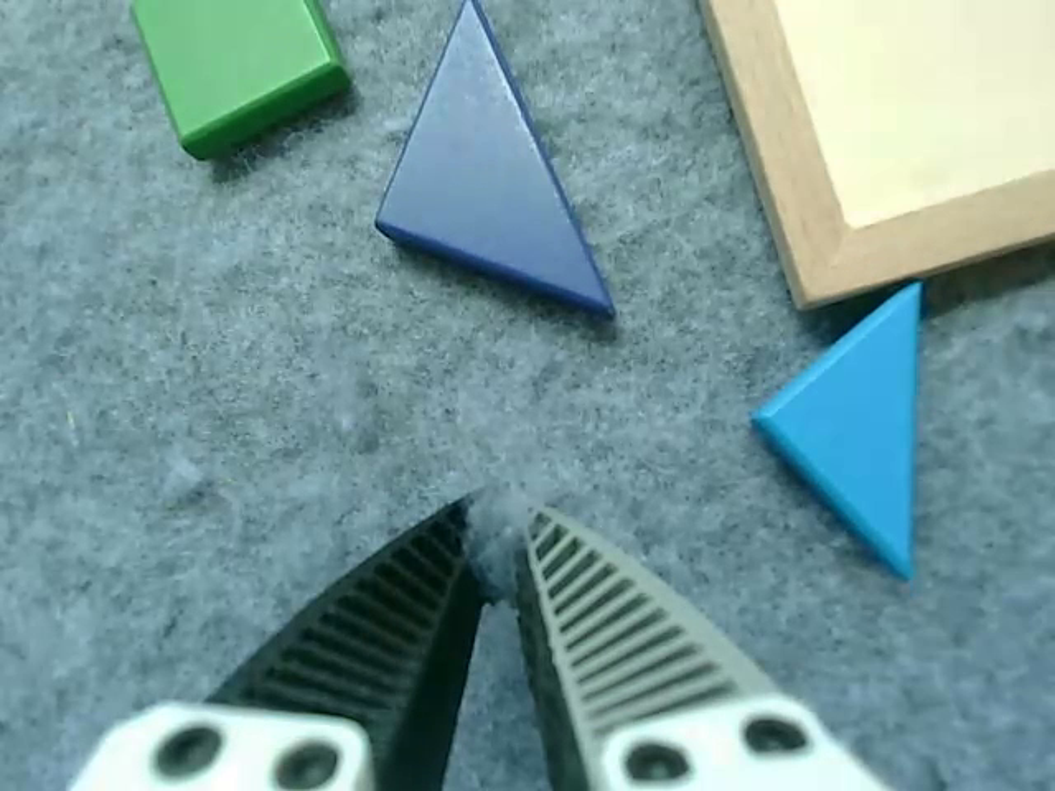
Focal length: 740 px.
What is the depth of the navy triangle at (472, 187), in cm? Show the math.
Real size ≈ 3.2 cm
Endpoints: (380, 230), (545, 155)
Size in pixels = √((545 - 380)² + (230 - 155)²) = 181 px
Distance from the camera = focal length × real size / size in pixels = 740 × 3.2 / 181 = 13.1 cm
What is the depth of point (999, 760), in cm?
11.7
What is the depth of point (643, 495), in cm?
13.0
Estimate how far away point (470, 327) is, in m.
0.138
